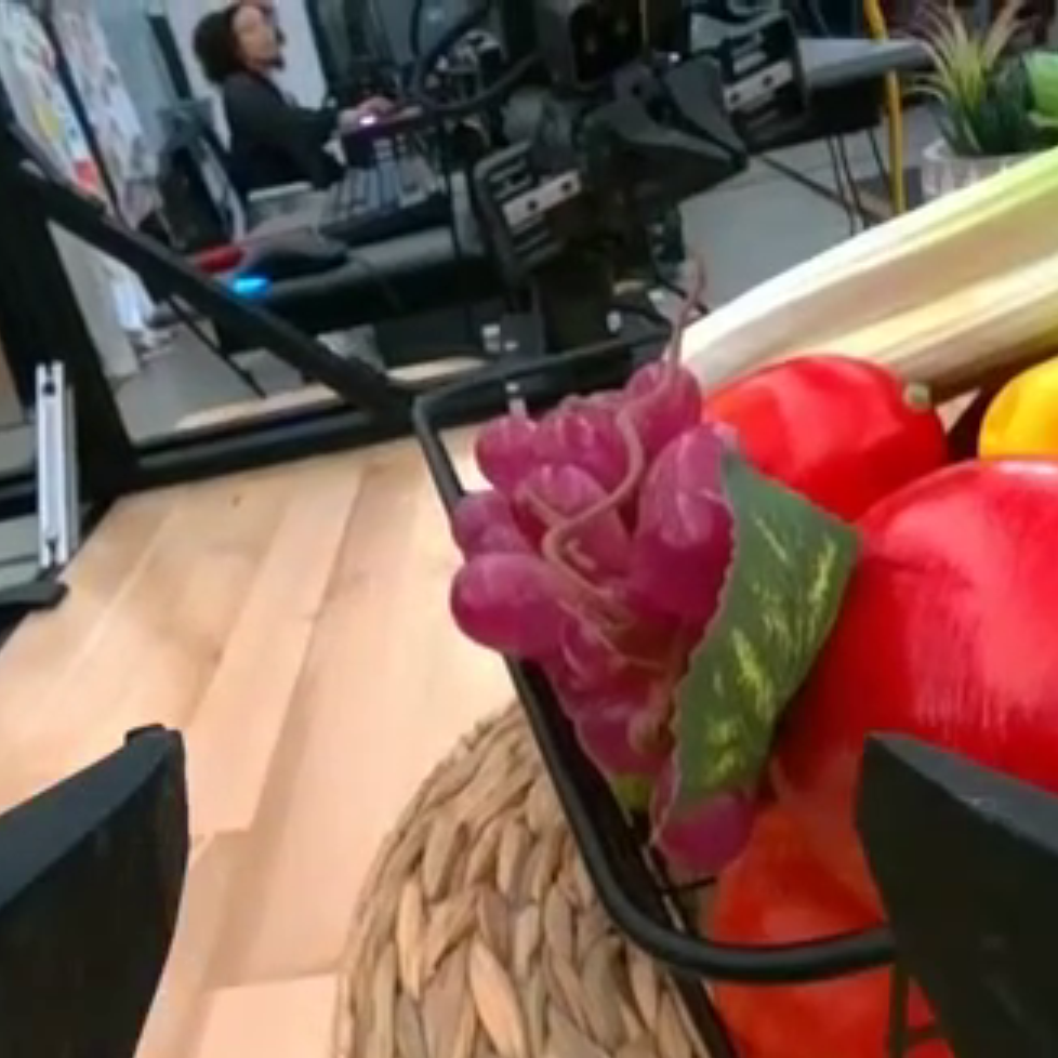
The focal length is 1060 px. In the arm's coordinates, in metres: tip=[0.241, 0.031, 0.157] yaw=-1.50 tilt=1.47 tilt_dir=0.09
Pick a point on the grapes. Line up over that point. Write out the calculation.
Grapes: at (611, 556)
Spot straight below the gripper: below the picture
Error right in the picture: about 0.015 m
Error up in the picture: about 0.072 m
Picture right, in the arm's axes = (cos(yaw), sin(yaw)) = (cos(-1.50), sin(-1.50)) = (0.071, -0.997)
Picture up, in the arm's axes = (-sin(yaw), cos(yaw)) = (0.997, 0.071)
Move = error right * picture right + error up * picture up = 0.015 * (0.071, -0.997) + 0.072 * (0.997, 0.071) = (0.073, -0.010) m
Goal = tip + move = (0.241, 0.031) + (0.073, -0.010) = (0.314, 0.021) m
Length of the move = sqrt(0.073^2 + (-0.010)^2) = 0.074 m
Already lined up (within 0.02 m)? 0.074 >= 0.02, so no
